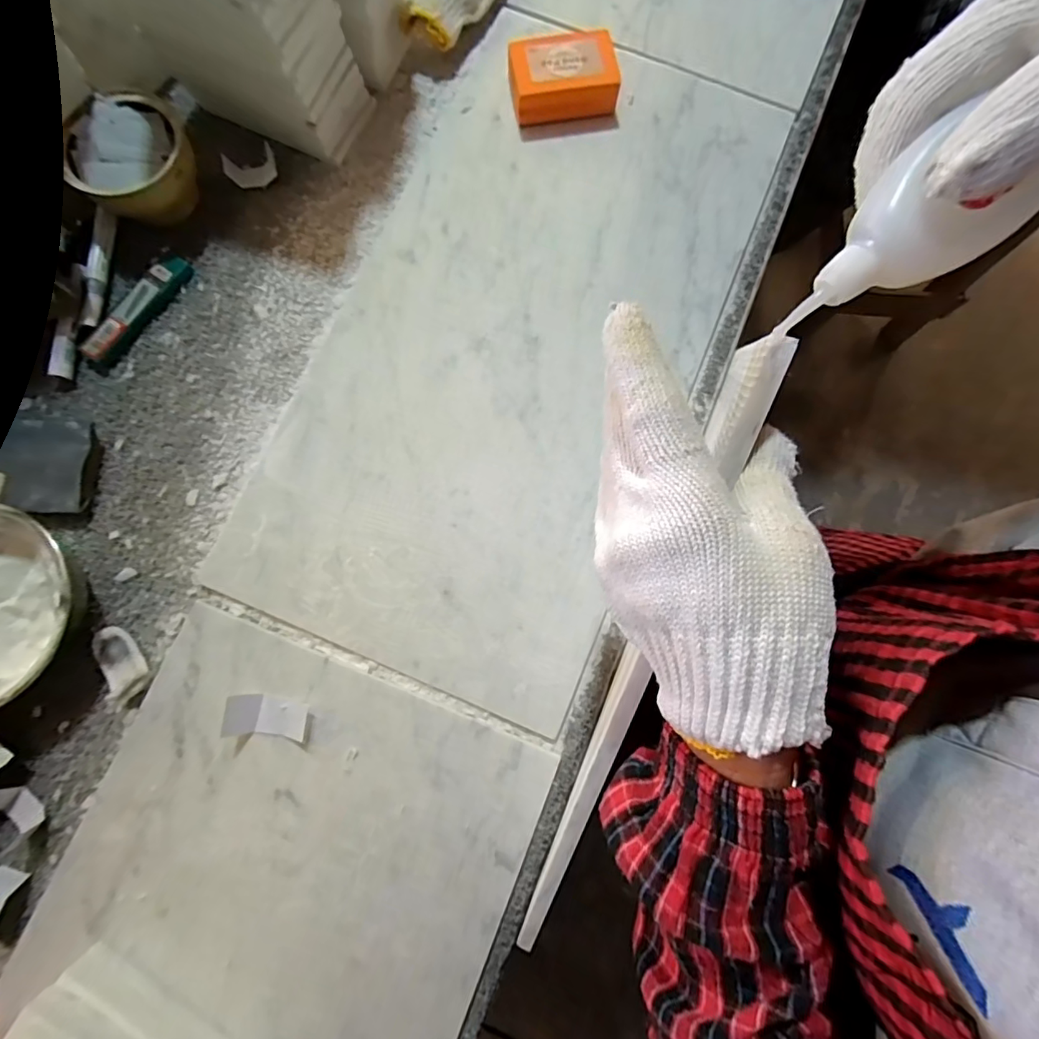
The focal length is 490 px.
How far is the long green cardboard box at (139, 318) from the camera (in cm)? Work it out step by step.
Edges: (184, 259), (89, 365)
Actual size ~ 12.3 cm
Size in pixels = sqrt((184 - 89)**2 + (365 - 259)**2) = 142 px
Depth = focal length * actual size / size in pixels = 490 * 12.3 / 142 = 42.4 cm
